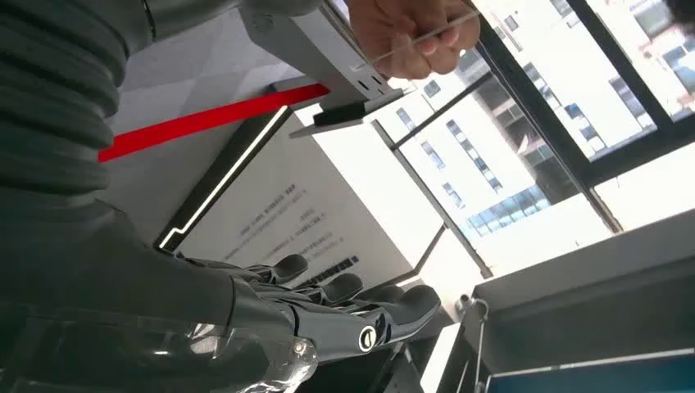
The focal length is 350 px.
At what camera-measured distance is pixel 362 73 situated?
1235 millimetres

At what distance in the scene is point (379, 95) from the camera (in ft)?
3.907
